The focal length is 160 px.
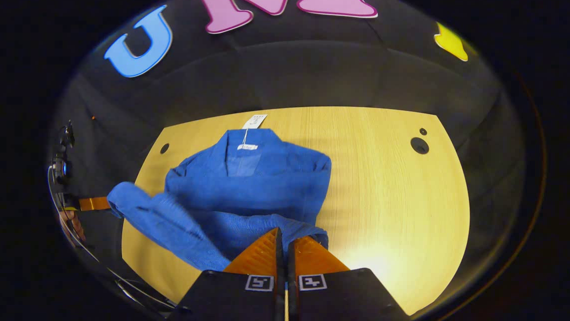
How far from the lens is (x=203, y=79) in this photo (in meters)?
0.37

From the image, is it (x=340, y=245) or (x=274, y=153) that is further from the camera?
(x=274, y=153)

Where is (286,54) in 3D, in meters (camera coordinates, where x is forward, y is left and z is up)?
(0.296, -0.005, 0.279)

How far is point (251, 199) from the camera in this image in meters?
0.30

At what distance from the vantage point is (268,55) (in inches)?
11.91

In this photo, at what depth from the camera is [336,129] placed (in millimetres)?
387

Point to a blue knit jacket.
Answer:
(248, 185)

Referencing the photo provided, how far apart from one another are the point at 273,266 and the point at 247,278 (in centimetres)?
2.3

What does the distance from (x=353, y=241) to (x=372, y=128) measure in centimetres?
30.8

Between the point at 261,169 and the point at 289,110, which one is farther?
the point at 289,110

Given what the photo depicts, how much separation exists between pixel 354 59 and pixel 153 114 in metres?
0.76

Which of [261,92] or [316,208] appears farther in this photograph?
[261,92]

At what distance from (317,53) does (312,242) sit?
393mm

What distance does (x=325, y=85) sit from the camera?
37.4 centimetres

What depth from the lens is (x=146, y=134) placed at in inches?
22.40

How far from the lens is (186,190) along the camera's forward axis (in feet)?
1.11

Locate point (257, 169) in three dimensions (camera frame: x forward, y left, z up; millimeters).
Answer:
(349, 61, -22)

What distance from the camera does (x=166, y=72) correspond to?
1.041 ft
